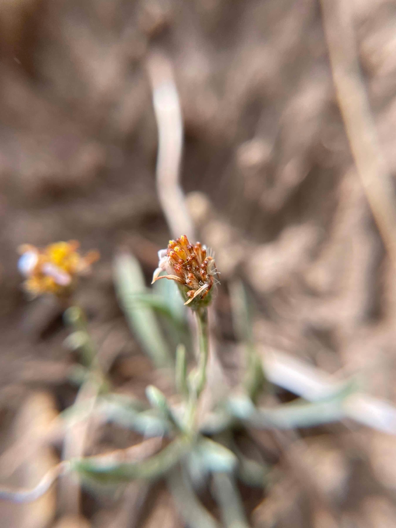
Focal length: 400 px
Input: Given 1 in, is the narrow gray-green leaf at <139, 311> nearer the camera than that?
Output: No.
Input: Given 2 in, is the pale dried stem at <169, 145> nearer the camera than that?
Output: No.
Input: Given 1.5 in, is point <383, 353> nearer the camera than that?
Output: No.
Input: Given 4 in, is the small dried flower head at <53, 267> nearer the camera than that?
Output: Yes.
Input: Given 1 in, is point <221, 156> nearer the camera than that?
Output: No.
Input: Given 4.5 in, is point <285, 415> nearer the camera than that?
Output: Yes.
